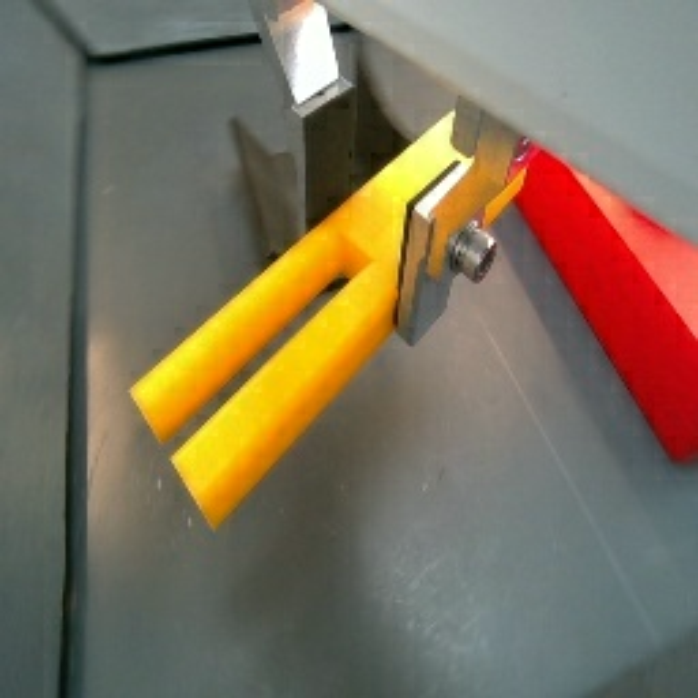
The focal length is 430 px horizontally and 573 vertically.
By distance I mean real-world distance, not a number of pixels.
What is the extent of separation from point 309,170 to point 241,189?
222 millimetres

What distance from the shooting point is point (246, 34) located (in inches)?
17.76

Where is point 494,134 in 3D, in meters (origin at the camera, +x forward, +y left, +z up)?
(0.095, -0.034, 0.036)

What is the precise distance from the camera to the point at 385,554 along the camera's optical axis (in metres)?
0.21

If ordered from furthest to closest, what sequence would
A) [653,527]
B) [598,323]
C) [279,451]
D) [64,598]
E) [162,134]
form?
[162,134] → [598,323] → [653,527] → [64,598] → [279,451]

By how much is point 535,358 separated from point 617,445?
0.06 meters

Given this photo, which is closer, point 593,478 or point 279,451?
point 279,451

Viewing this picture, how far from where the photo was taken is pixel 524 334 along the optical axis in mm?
279

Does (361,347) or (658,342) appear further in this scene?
(658,342)

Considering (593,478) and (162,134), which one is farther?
(162,134)

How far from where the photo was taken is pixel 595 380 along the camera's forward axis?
0.864 feet

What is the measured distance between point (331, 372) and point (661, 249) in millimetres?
234

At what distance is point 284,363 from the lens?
11.9 centimetres

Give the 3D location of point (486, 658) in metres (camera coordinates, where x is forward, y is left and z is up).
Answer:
(0.188, -0.065, -0.102)

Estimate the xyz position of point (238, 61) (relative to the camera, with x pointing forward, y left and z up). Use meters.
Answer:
(0.441, 0.106, 0.226)

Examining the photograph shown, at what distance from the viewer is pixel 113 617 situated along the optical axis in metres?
0.19

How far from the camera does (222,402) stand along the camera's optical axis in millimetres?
244

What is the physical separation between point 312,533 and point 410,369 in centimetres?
9.6

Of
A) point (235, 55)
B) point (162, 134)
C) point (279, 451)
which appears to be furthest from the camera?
point (235, 55)

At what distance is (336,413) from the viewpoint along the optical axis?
0.24m

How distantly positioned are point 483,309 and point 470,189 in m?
0.19

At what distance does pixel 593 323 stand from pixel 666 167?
264 mm

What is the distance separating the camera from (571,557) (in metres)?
0.21
